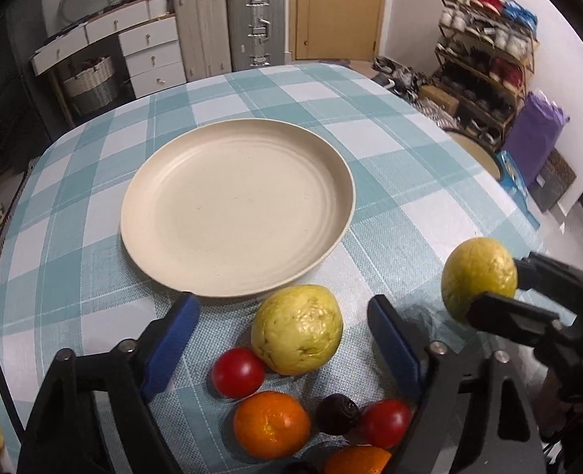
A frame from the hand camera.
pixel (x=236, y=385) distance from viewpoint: 0.11 m
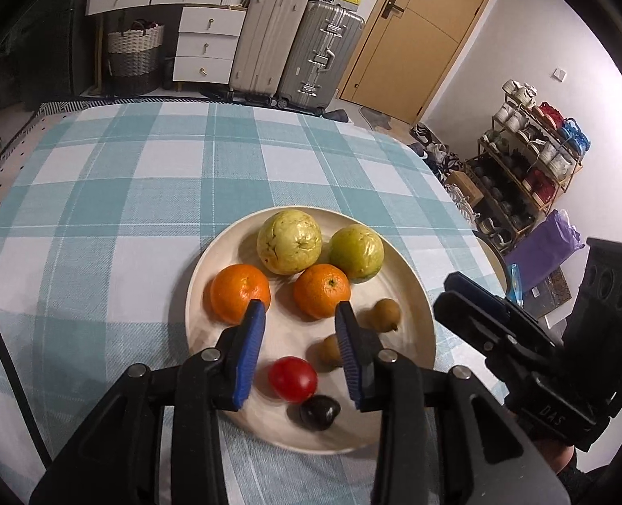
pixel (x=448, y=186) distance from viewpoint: 1.33 m
